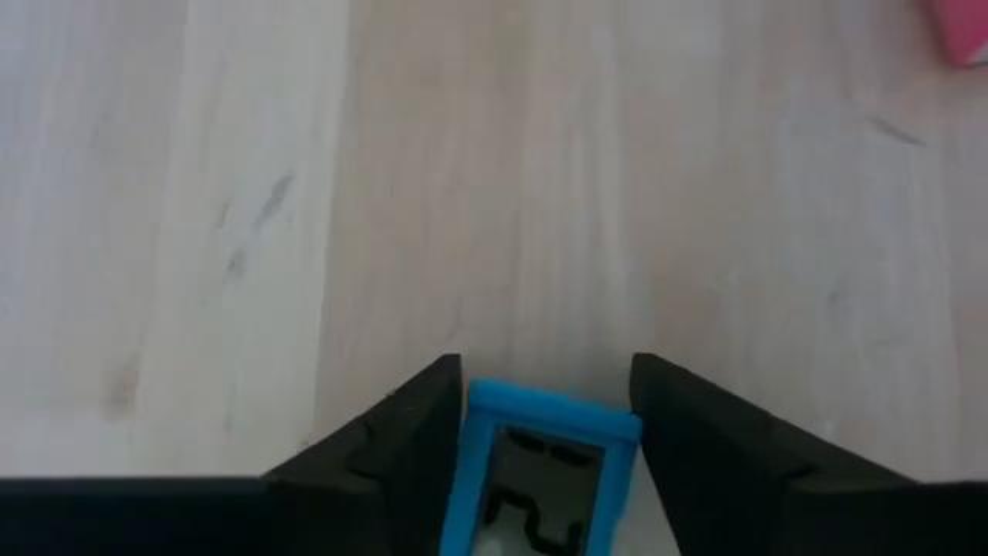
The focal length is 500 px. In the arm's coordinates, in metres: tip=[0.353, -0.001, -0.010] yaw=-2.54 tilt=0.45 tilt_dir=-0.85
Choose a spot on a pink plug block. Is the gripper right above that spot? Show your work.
Pink plug block: at (965, 51)
Where the gripper would land: (544, 370)
Offset right in the picture ≈ 0.084 m
Offset up in the picture ≈ 0.062 m
Picture right, in the arm's axes = (cos(yaw), sin(yaw)) = (cos(-2.54), sin(-2.54)) = (-0.824, -0.566)
Picture up, in the arm's axes = (-sin(yaw), cos(yaw)) = (0.566, -0.824)
Move = offset right · picture right + offset up · picture up = 0.084 · (-0.824, -0.566) + 0.062 · (0.566, -0.824) = (-0.034, -0.099) m
Goal = tip + move = (0.353, -0.001) + (-0.034, -0.099) = (0.319, -0.100) m
Length of the move = √((-0.034)² + (-0.099)²) = 0.105 m
Lined up (within 0.02 m)? 0.105 ≥ 0.02, so no
